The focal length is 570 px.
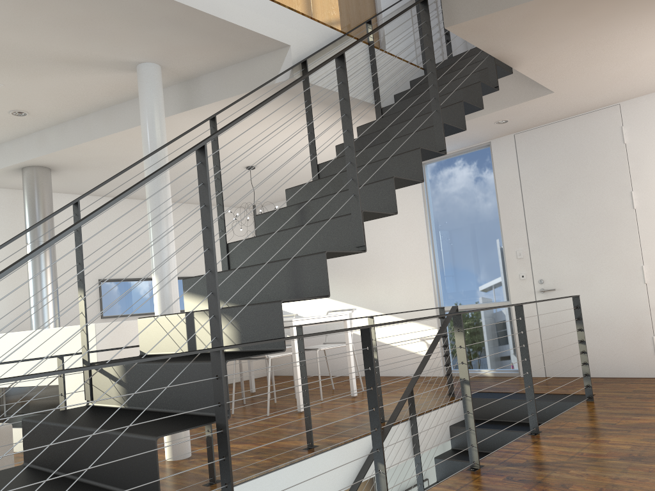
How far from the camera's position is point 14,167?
4664 millimetres

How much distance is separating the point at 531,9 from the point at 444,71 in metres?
1.36

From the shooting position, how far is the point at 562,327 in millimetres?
4871

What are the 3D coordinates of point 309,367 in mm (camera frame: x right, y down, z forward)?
(-213, 1306, 6878)

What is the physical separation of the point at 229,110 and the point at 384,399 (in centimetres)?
256

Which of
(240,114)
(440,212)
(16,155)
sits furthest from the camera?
(440,212)

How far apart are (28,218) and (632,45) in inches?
180

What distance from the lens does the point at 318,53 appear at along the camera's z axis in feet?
12.0

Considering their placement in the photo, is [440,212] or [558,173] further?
[440,212]

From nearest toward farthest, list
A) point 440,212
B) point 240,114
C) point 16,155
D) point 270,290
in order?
point 270,290
point 240,114
point 16,155
point 440,212

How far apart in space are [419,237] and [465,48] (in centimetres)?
188

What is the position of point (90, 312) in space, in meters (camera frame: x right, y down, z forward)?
(-2.40, 0.53, 5.73)

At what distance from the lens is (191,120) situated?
4.00 meters

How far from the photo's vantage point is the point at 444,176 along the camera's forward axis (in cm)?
571

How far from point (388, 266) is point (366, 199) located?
3.58 meters

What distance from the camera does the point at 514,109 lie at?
4.48 m

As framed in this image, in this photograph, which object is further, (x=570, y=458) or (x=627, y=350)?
(x=627, y=350)

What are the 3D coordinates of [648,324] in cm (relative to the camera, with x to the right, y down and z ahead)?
(251, 50, 443)

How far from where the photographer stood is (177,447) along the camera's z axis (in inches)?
130

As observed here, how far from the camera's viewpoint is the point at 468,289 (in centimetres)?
554

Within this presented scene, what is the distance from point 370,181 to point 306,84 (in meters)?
0.99

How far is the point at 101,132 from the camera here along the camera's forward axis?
13.7 ft

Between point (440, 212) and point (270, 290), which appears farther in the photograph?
point (440, 212)
